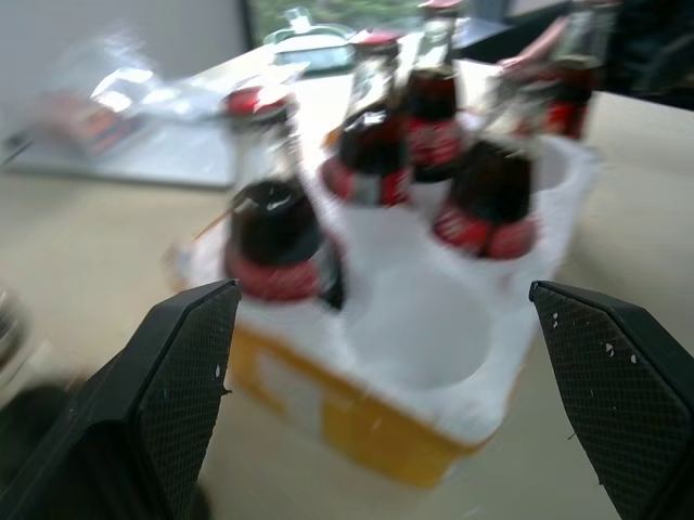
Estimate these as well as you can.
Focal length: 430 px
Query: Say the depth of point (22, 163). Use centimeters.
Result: Maybe 44.3 centimeters.
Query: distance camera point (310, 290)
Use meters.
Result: It's about 0.207 meters away.
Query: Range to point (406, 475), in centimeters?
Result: Depth: 21.3 centimeters.
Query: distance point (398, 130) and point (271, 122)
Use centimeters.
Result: Looks like 10.0 centimeters.
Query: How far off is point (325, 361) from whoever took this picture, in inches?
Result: Point (325, 361) sits about 7.0 inches away.
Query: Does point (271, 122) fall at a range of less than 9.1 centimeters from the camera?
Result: no
